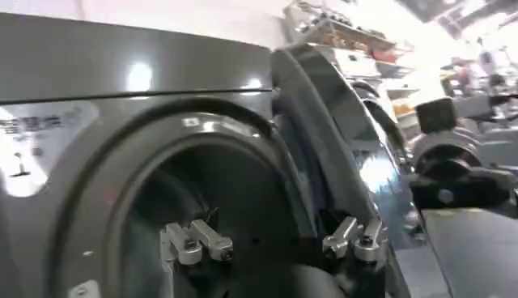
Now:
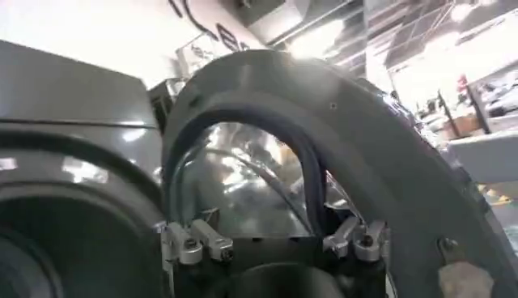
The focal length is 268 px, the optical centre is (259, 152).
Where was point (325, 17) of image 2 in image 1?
out of view
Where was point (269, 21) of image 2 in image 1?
out of view
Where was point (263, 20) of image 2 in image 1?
out of view
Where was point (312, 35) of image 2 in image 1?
out of view
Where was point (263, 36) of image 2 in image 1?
out of view
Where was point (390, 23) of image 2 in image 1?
out of view
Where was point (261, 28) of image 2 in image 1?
out of view
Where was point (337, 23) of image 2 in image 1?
out of view
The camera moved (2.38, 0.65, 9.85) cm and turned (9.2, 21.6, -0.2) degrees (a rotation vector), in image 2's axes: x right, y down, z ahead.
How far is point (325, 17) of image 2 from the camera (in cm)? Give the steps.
Same point in image 1: out of view, so can't triangulate
Depth by eye ≈ 626.8 cm
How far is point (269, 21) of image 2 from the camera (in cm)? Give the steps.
Same point in image 1: out of view, so can't triangulate
Depth by eye ≈ 525.2 cm
